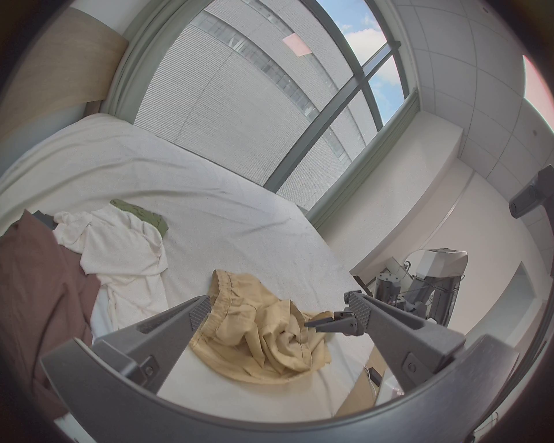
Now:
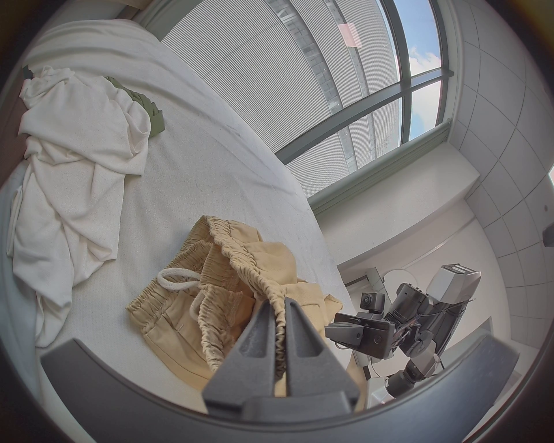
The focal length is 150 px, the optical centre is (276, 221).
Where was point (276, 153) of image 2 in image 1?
[265, 184]
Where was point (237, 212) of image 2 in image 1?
[233, 265]
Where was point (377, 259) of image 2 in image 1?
[393, 247]
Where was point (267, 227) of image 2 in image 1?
[260, 266]
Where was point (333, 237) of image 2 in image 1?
[342, 241]
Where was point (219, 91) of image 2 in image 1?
[198, 150]
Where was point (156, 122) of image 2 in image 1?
[162, 228]
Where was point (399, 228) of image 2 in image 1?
[403, 212]
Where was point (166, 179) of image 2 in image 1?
[182, 263]
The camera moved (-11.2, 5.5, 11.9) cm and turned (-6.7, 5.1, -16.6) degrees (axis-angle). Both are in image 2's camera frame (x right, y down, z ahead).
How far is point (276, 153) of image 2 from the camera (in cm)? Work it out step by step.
In image 1: (265, 184)
Lens distortion: small
Corrected for the turn = (265, 184) rotated by (6.7, -5.1, 16.6) degrees = (265, 161)
Parallax in x = 265 - 276 = -11 px
Pixels from centre = 265 - 276 = -11 px
Depth = (focal length * move right - pixels from centre * move ahead) / parallax = (150 * (-11.2) - (-11) * 11.9) / (-11) = (-1680 - (-130.9)) / (-11) = -1549.1 / (-11) = 140.8 cm
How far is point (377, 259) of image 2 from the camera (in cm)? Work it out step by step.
In image 1: (393, 247)
Lens distortion: too large to triangulate
Depth: about 210.3 cm
